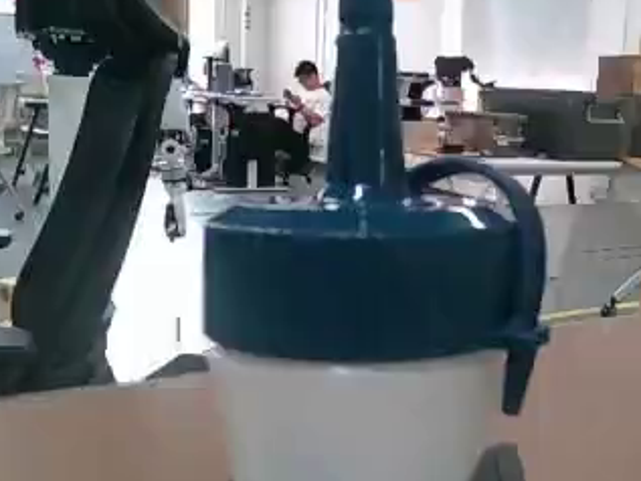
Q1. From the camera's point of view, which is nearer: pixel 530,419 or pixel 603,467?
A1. Pixel 603,467

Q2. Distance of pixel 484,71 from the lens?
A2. 18.6 feet

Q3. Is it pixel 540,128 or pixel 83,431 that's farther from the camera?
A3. Pixel 540,128

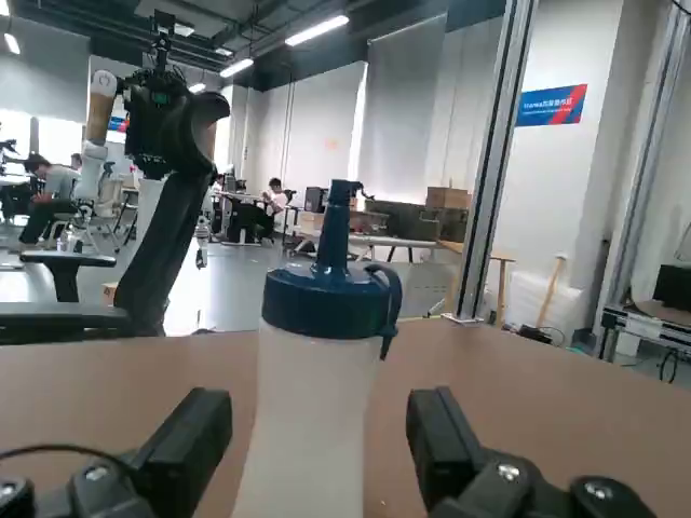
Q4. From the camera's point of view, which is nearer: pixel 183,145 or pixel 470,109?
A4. Pixel 183,145

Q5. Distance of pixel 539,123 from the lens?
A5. 11.6 feet

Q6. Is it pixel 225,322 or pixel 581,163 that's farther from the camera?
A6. Pixel 581,163

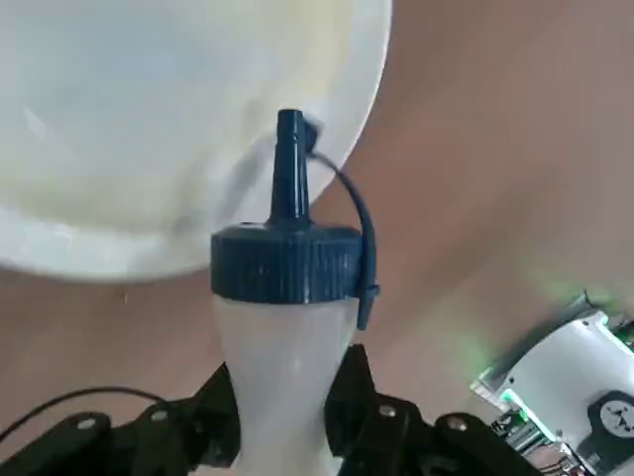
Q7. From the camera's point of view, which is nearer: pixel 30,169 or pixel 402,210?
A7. Pixel 30,169

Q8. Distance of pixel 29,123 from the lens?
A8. 0.4 feet

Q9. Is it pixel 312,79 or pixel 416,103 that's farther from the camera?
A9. Pixel 416,103

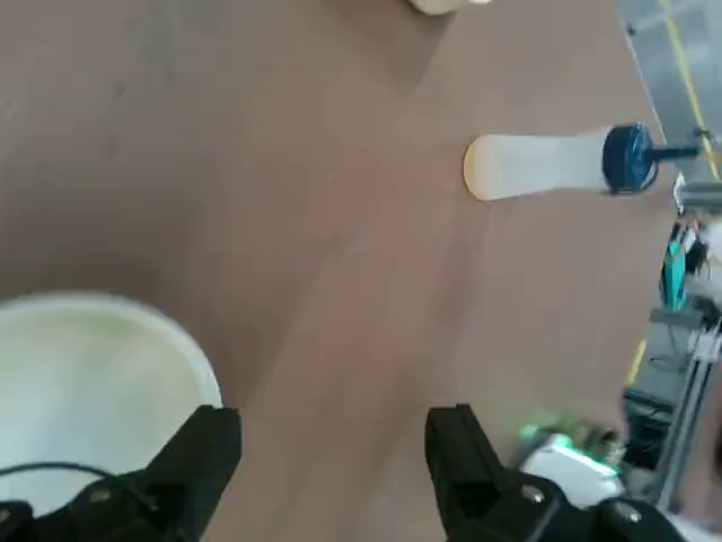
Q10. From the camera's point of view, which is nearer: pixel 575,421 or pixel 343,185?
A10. Pixel 343,185

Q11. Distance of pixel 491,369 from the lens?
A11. 1.7 feet

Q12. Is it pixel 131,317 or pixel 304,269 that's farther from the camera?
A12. Pixel 304,269

